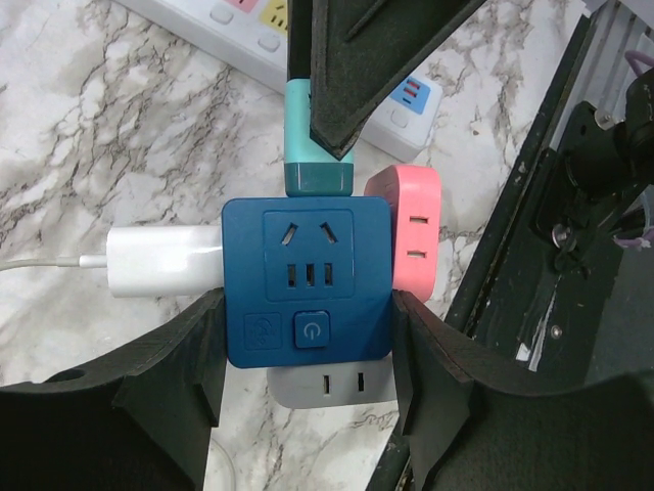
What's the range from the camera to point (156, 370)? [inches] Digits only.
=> 3.2
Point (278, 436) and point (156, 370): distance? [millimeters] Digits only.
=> 225
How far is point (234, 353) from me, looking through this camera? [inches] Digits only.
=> 5.3
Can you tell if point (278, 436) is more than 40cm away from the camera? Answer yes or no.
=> no
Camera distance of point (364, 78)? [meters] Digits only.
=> 0.142
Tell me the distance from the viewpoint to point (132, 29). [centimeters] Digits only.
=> 32.3
